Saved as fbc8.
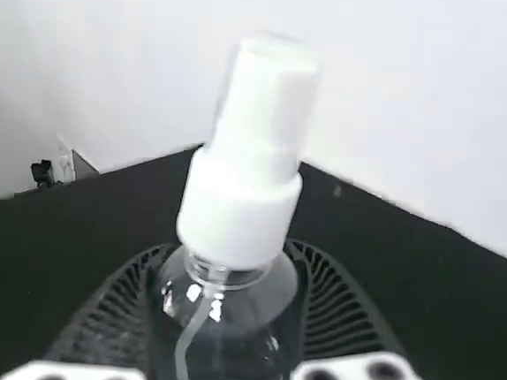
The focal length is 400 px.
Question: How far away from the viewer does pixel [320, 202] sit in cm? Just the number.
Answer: 35.8

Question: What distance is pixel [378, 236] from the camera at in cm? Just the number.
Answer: 32.2

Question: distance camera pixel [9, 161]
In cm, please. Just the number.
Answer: 152.1

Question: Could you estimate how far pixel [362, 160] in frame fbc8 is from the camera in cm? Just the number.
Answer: 42.9

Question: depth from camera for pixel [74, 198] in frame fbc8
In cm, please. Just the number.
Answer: 35.5

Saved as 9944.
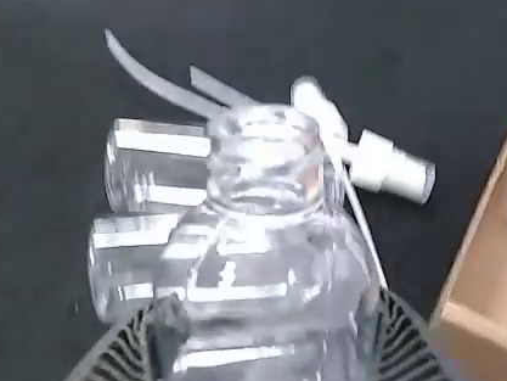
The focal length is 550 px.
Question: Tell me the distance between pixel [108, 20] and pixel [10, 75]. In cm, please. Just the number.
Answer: 7.1

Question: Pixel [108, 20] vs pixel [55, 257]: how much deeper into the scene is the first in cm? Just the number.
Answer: 10.6

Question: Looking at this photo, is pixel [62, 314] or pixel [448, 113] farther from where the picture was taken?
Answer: pixel [448, 113]

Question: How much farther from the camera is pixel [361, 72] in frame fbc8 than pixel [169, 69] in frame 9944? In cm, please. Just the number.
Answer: 5.3

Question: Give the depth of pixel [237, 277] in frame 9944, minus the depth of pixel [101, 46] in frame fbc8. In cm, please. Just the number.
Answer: -68.5

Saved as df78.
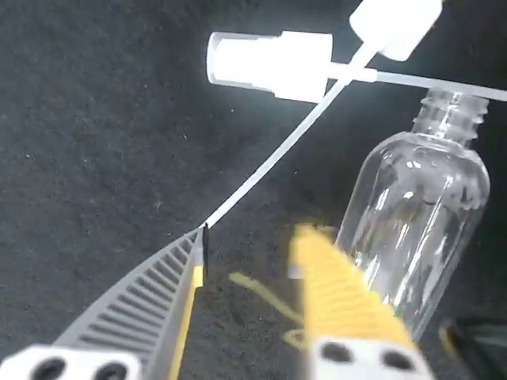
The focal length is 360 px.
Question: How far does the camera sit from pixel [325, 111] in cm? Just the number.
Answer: 14.1

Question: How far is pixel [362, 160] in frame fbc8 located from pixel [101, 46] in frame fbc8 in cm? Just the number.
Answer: 60.6

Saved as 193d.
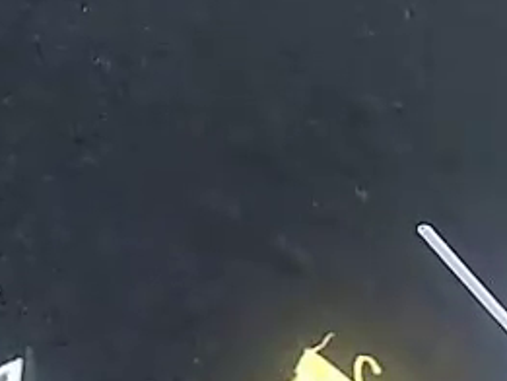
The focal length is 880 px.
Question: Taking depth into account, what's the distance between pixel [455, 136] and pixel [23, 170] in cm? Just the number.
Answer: 14.8

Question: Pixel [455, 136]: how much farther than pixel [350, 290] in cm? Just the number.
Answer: 5.0

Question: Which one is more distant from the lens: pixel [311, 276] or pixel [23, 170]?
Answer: pixel [311, 276]

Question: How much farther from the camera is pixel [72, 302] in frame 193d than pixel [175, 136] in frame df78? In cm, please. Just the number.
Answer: 5.0

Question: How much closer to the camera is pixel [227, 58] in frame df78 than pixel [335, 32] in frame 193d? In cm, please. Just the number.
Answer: 16.1

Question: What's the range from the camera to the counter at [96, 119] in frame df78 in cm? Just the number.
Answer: 15.1

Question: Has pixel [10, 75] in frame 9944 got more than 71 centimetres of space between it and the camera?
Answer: No.

